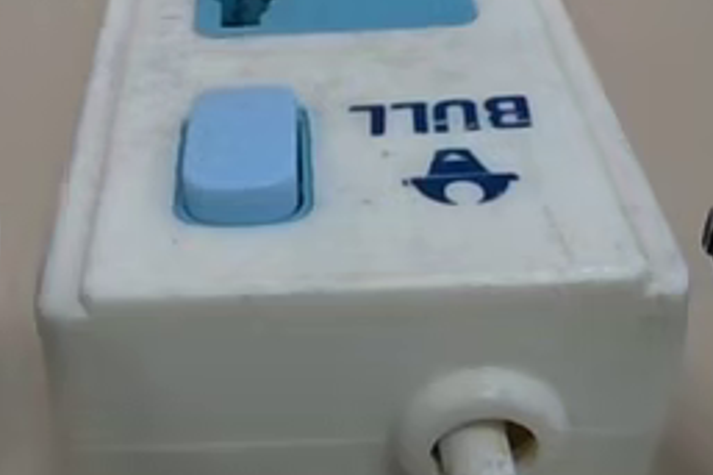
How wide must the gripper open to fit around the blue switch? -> 1.1 centimeters
